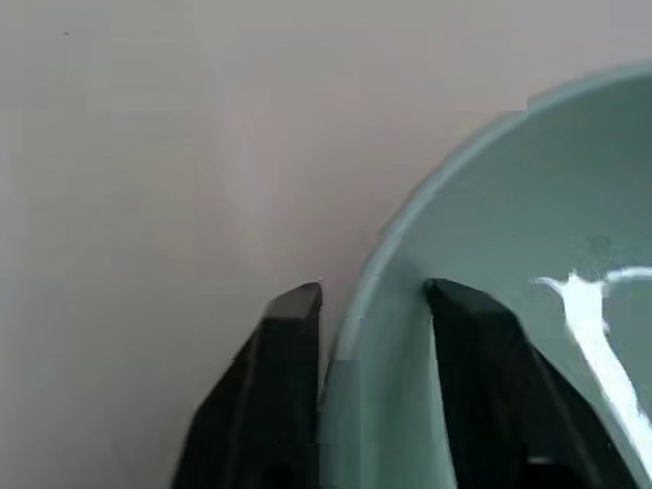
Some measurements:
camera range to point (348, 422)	73 mm.
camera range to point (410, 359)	91 mm.
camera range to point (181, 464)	62 mm.
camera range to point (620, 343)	107 mm.
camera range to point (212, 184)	137 mm.
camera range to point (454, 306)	79 mm.
